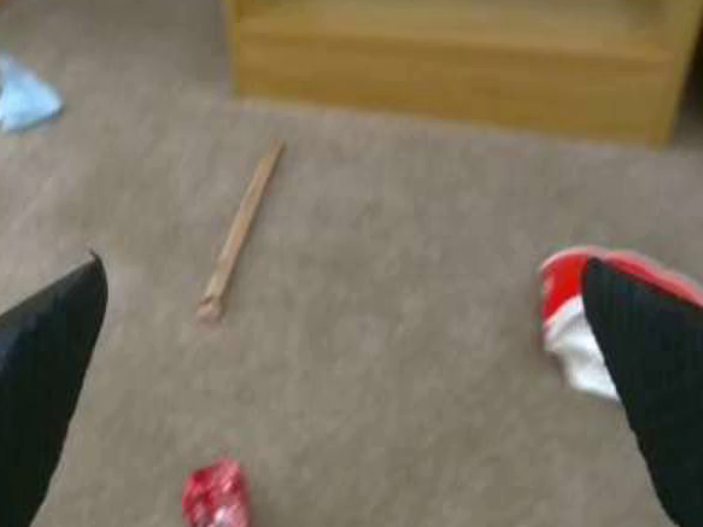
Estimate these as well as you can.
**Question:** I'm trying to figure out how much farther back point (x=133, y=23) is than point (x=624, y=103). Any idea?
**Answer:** 0.321 m

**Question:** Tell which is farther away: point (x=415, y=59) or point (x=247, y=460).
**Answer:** point (x=415, y=59)

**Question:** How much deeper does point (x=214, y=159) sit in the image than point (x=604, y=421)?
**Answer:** 0.260 m

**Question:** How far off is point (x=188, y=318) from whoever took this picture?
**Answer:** 0.595 m

